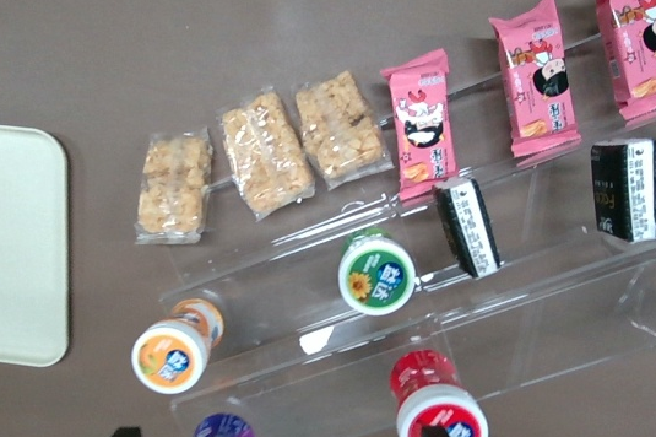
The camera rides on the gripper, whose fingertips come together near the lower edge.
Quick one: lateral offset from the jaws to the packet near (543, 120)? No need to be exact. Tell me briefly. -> For the packet near (543, 120): 21 centimetres right.
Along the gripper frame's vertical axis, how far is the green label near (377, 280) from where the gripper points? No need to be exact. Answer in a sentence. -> It's 2 centimetres up.
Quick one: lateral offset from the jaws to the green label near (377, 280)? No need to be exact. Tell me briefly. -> For the green label near (377, 280): 5 centimetres right.
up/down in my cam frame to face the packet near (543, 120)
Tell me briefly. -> Up, in its own frame.
